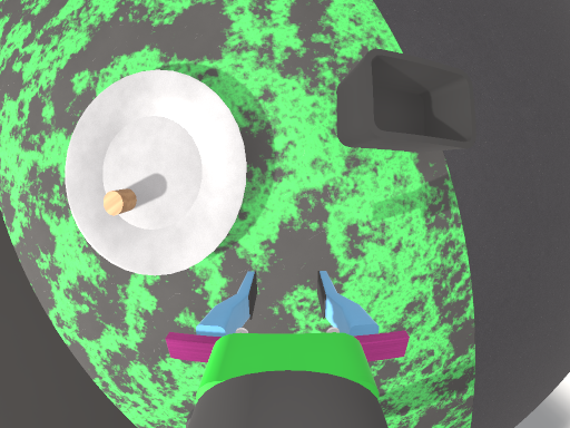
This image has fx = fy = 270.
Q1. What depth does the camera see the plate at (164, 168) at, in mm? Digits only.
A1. 215

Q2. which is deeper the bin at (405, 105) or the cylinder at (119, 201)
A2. bin

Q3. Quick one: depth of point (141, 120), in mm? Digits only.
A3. 206

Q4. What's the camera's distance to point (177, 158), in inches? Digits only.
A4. 8.5

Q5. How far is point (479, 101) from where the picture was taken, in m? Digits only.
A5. 1.139

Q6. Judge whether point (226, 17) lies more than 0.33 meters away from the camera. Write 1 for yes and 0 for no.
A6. 0

